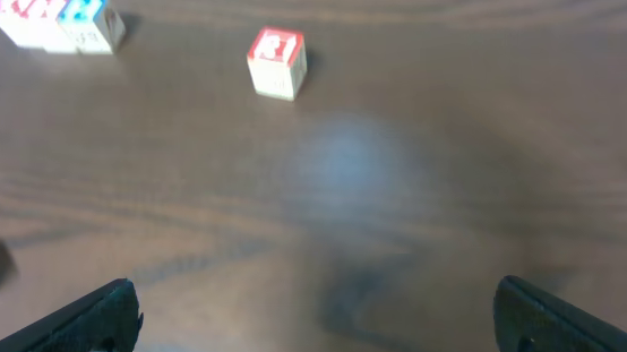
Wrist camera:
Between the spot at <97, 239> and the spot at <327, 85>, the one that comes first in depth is the spot at <97, 239>.
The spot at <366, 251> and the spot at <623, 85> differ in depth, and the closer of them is the spot at <366, 251>.
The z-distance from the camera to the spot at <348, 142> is 23.3 centimeters.
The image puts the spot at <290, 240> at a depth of 20.4 centimeters.
